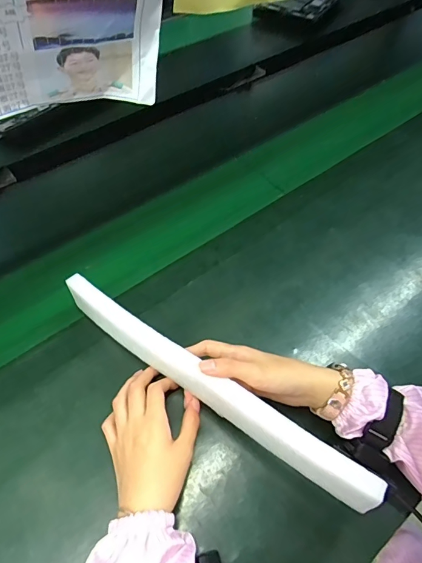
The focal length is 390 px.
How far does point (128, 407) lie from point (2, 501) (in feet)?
0.478

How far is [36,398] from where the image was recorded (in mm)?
426

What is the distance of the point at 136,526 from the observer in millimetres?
309

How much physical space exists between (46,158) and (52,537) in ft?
1.811

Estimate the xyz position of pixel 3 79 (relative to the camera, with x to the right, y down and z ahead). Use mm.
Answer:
(-148, -144, 274)

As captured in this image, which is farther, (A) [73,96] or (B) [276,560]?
(B) [276,560]

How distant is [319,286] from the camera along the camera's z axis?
0.524 metres

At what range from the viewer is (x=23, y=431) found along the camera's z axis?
40.8 cm

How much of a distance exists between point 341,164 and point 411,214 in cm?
14.9

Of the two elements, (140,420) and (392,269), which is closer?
(140,420)

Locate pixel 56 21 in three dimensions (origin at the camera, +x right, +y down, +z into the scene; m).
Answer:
(-0.103, -0.173, 0.257)

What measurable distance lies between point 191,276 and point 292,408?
215 mm

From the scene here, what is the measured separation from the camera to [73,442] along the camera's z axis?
0.403 metres

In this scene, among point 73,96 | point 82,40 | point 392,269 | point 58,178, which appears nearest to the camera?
point 82,40

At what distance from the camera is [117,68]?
0.310m

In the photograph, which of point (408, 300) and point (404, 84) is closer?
point (408, 300)

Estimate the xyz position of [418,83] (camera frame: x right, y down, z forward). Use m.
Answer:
(0.417, -0.399, 0.776)

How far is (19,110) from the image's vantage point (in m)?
0.301

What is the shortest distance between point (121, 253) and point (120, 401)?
0.708ft

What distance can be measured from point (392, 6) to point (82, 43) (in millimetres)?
1182

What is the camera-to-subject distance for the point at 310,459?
33.0cm

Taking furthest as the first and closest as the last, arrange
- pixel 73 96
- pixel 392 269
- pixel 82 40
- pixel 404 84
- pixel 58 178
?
1. pixel 404 84
2. pixel 58 178
3. pixel 392 269
4. pixel 73 96
5. pixel 82 40

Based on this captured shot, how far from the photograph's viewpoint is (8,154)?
2.279 feet
